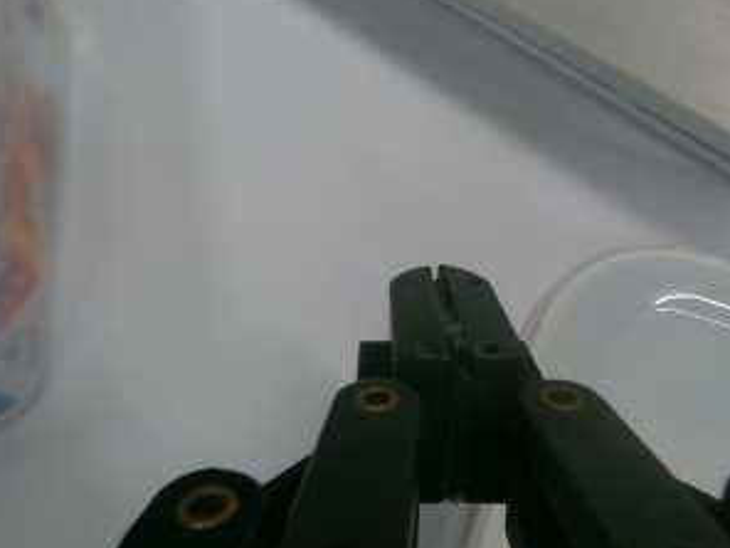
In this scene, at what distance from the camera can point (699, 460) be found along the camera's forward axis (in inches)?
5.82

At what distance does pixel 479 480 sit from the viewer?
0.077 meters

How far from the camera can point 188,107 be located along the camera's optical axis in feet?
0.713

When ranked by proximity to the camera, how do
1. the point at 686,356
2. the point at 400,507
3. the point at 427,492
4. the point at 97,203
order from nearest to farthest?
the point at 400,507 < the point at 427,492 < the point at 686,356 < the point at 97,203

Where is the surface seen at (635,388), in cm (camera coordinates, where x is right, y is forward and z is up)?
(8.2, 15.9, -3.5)

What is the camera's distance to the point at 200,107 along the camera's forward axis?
217 millimetres

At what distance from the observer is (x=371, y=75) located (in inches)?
8.76

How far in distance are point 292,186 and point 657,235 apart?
0.131 m

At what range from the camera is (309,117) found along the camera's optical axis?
8.40 inches

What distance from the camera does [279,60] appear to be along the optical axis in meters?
0.228

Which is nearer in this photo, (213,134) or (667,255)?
(667,255)

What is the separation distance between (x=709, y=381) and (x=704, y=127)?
9.3cm

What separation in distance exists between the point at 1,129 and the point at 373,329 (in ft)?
0.393

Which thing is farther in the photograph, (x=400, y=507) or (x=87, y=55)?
(x=87, y=55)

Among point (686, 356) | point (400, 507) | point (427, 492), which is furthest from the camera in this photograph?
point (686, 356)

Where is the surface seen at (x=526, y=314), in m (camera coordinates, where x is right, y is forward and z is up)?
(0.052, 0.171, -0.013)

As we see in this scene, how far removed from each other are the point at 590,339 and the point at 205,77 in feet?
0.591

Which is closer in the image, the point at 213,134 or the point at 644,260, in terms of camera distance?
the point at 644,260

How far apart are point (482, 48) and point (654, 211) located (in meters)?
0.100

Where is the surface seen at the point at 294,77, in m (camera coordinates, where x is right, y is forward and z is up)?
(-0.029, 0.223, 0.081)

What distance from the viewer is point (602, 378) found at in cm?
16.0

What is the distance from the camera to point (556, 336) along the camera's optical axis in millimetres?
164

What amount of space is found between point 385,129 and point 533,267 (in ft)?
0.259
